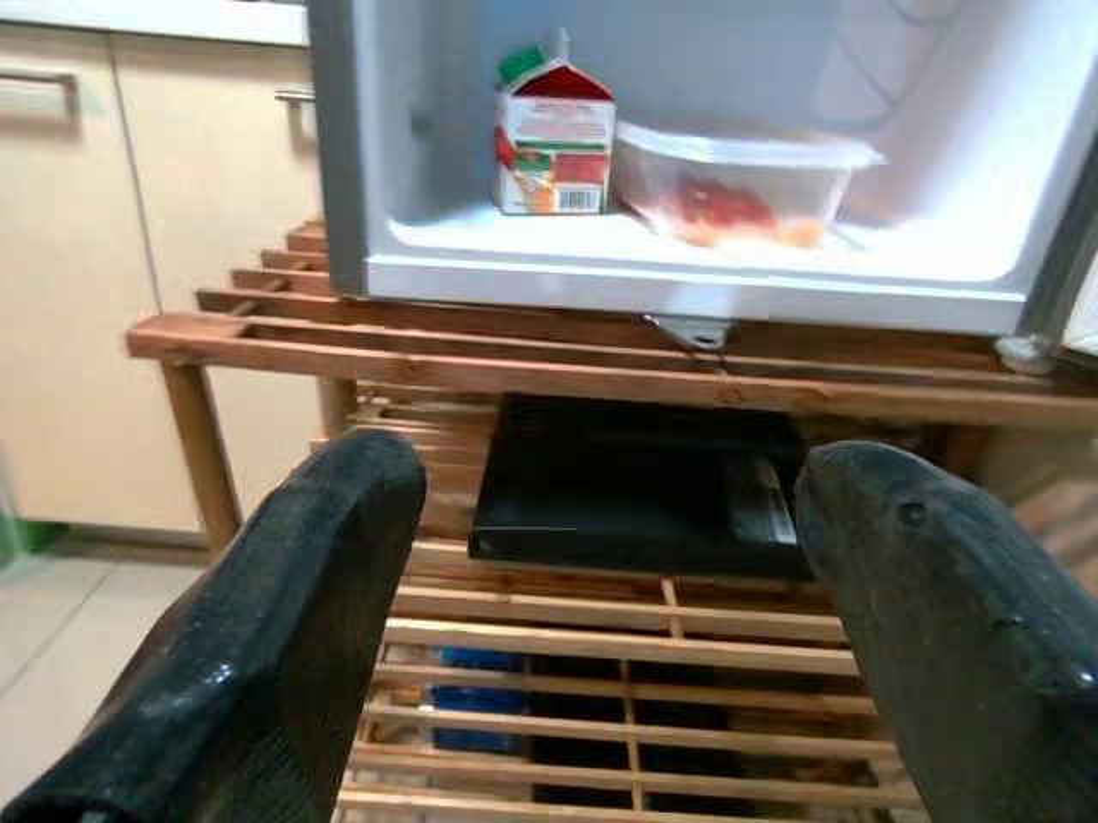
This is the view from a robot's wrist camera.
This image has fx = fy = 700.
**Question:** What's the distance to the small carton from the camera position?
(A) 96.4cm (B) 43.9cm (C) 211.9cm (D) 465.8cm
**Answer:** (B) 43.9cm

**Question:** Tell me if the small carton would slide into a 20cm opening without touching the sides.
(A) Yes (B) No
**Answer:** (A) Yes

